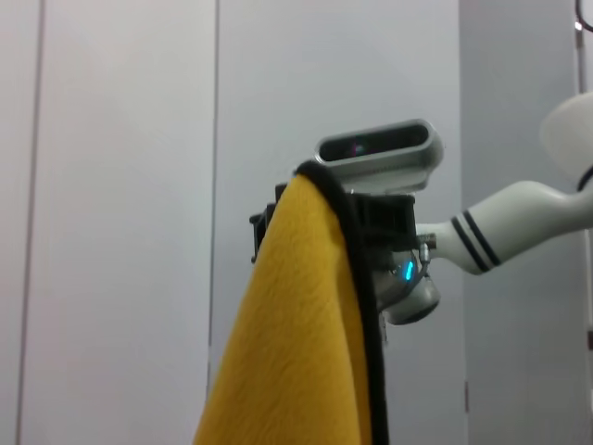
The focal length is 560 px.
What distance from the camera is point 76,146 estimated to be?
2.018 ft

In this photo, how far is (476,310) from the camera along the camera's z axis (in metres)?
1.005

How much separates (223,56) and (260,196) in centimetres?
22.9

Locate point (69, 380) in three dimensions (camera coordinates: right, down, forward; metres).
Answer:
(-0.228, 0.161, 0.588)

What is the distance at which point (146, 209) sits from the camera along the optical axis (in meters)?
0.727

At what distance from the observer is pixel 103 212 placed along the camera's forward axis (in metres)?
0.649

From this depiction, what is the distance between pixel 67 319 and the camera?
0.587 m

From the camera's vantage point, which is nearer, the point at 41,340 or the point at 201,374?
the point at 41,340

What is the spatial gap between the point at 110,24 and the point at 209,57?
228 millimetres

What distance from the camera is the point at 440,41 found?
846 millimetres

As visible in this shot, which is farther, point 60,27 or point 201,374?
point 201,374

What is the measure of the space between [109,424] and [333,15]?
64.9cm

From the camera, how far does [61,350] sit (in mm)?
578

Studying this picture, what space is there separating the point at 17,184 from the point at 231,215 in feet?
1.230

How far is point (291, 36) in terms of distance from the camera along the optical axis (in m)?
0.875

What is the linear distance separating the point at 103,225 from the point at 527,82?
0.727 meters

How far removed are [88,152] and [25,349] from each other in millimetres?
221

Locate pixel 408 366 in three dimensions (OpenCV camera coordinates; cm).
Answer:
(17.2, 20.7, 82.7)

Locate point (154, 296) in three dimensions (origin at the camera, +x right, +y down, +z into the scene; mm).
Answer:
(-177, 93, 736)

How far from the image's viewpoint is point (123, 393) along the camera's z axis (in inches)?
26.44
